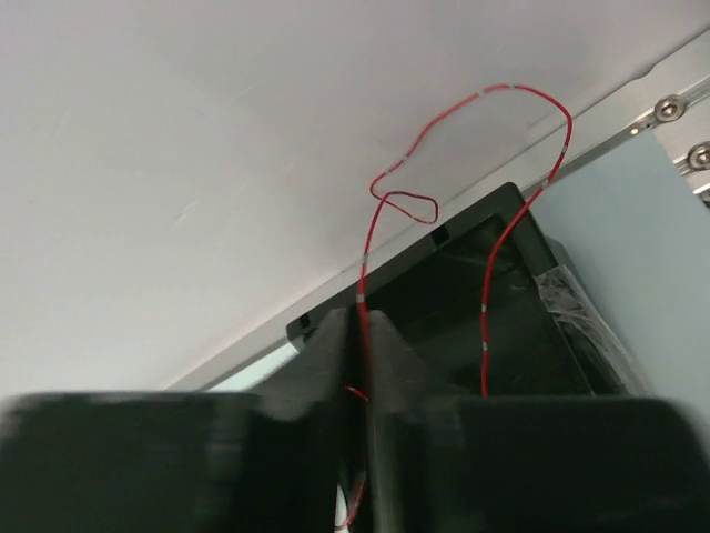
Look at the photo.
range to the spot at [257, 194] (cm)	22.6
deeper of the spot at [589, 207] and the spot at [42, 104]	spot at [589, 207]
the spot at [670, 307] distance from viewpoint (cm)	19.2
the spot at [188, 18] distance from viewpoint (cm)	13.5
